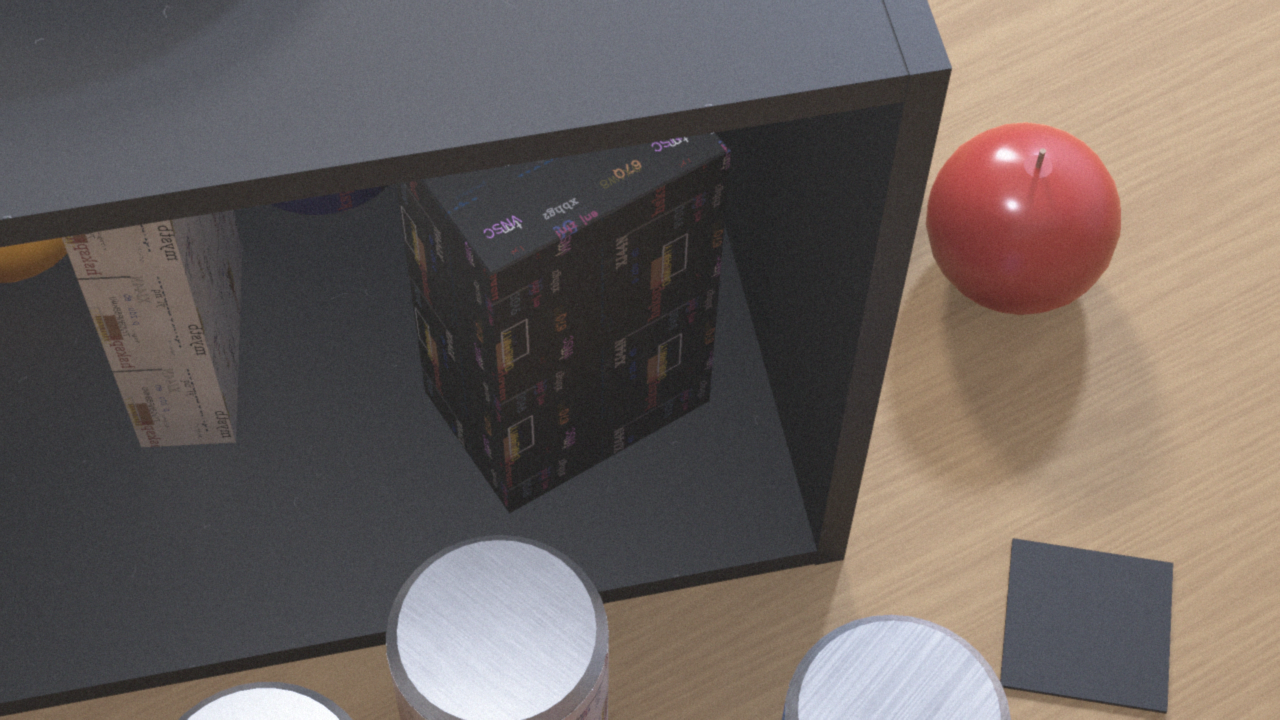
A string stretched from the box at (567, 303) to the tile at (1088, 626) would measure 25 centimetres.
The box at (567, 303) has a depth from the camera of 74 centimetres.
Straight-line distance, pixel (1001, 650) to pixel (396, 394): 26 centimetres.
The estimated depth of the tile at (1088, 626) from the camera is 83 centimetres.
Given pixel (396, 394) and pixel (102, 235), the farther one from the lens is pixel (396, 394).
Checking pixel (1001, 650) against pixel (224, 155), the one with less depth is pixel (224, 155).
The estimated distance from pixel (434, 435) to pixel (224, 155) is 31 centimetres.
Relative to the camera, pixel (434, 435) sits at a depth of 86 centimetres.
